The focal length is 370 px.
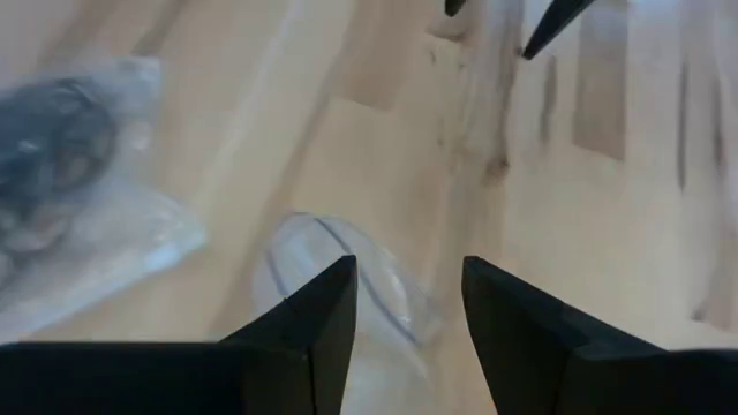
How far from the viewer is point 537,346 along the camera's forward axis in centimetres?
6.3

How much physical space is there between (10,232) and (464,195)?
0.816ft

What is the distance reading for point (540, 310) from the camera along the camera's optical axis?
0.071 metres

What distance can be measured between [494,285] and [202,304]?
0.546 feet

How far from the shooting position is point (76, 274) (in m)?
0.186

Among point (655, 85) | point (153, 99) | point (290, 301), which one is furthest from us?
point (655, 85)

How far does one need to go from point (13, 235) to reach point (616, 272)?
346 mm

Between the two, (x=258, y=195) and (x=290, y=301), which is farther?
(x=258, y=195)

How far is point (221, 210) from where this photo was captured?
215mm

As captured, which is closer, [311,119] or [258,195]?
[258,195]

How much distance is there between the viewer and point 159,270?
199mm

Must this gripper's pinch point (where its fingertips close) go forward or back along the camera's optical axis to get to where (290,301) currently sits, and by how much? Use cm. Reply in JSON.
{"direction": "back", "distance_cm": 3.5}

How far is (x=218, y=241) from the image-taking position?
209 mm

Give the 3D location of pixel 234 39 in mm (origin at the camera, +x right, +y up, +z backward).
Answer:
(-95, 118, -256)

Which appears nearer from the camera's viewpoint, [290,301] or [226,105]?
[290,301]

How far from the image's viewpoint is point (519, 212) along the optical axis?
24.7 centimetres

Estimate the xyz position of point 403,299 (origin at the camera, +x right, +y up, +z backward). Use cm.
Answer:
(1.7, -5.1, -21.5)

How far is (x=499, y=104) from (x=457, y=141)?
0.050 m

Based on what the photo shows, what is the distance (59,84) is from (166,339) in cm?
15.2

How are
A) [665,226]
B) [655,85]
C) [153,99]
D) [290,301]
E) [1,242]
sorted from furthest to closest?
1. [655,85]
2. [665,226]
3. [153,99]
4. [1,242]
5. [290,301]

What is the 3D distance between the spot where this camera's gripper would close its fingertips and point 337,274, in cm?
2.7

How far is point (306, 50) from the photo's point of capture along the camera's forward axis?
263 millimetres

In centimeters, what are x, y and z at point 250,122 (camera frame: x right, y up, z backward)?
(-7.7, 5.6, -23.7)

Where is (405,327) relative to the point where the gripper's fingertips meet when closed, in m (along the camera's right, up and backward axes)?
(0.008, -0.047, -0.100)

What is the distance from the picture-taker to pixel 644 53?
320 mm

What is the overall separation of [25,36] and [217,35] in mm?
113

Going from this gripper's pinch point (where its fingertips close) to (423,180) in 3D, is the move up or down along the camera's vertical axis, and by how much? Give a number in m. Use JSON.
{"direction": "up", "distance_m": 0.039}
